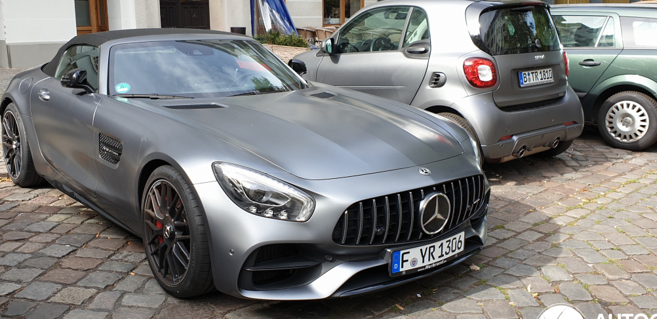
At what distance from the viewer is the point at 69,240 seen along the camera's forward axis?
4.46 meters

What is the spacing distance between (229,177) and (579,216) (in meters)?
3.09

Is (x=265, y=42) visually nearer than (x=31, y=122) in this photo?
No

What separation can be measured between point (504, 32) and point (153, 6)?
10.7 meters

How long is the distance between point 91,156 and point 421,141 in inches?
82.7

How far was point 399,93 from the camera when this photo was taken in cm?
621

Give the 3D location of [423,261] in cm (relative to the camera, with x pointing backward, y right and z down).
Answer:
(-339, 49, 53)

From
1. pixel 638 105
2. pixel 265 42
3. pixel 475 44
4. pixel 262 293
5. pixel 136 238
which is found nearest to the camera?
pixel 262 293

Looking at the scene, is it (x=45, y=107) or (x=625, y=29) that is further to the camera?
(x=625, y=29)

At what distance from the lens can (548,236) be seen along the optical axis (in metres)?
4.62

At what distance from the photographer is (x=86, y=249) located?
169 inches

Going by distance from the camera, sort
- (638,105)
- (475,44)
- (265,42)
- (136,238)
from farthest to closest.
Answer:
(265,42) > (638,105) > (475,44) > (136,238)

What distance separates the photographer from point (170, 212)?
345 centimetres

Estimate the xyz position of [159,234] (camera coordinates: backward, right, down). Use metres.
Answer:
(-3.57, -0.92, 0.41)

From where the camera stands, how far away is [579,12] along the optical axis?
8.09 m

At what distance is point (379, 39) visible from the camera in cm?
659

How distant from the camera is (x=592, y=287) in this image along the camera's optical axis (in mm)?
3746

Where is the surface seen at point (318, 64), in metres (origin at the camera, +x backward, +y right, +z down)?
(-7.16, -0.11, -1.04)

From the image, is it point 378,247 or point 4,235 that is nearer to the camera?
point 378,247

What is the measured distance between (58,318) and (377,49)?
4213mm

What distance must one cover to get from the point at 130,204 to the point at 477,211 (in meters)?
2.02

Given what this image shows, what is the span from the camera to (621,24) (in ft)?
25.1

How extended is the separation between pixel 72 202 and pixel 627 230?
4266 millimetres
